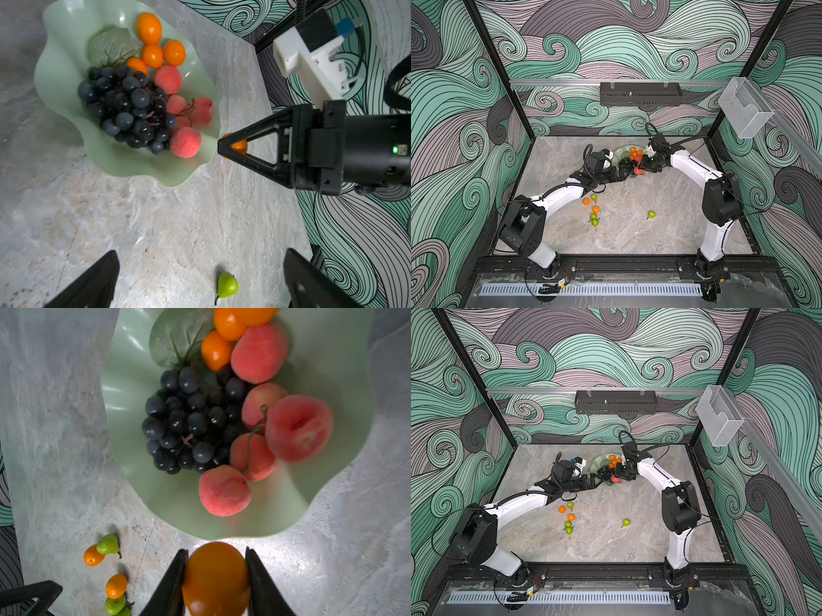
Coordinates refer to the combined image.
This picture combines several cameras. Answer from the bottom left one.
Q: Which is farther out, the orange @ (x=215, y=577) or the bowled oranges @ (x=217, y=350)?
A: The bowled oranges.
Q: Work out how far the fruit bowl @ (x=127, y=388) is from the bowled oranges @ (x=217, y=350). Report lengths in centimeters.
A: 10.0 cm.
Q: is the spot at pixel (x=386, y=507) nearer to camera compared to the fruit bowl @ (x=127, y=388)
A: Yes.
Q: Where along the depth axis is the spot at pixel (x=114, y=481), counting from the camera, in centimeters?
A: 29.8 cm.
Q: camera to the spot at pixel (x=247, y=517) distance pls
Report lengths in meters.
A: 0.138 m.
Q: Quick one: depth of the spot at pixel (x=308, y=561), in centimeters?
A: 17.5 cm.
